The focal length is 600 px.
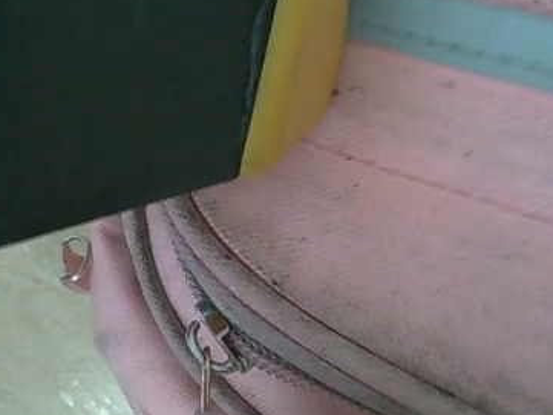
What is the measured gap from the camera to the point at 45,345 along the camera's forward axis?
21.4 cm

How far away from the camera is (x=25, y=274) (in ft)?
0.73

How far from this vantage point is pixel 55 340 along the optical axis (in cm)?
21.3

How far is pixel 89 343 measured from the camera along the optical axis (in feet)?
0.69

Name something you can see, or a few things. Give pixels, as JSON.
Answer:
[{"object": "grey zip", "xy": [327, 379]}]
